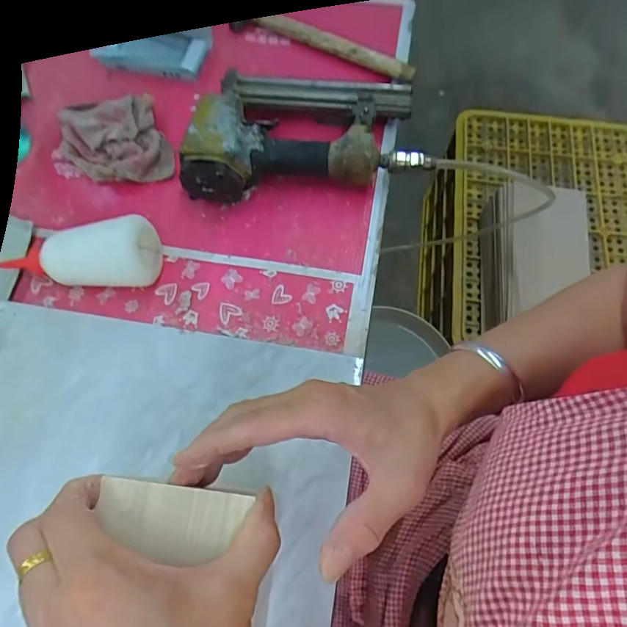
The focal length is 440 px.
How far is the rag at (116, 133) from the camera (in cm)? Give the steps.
Opposite edges: (59, 150), (173, 150)
Physical span ≈ 12.8 cm
Span in the image = 173 - 59 = 114 px
Depth = focal length × physical span / span in the image = 440 × 12.8 / 114 = 49.4 cm
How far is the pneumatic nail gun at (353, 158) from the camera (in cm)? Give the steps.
Opposite edges: (181, 145), (411, 112)
Physical span ≈ 24.7 cm
Span in the image = √((411 - 181)² + (145 - 112)²) = 232 px
Depth = focal length × physical span / span in the image = 440 × 24.7 / 232 = 46.8 cm
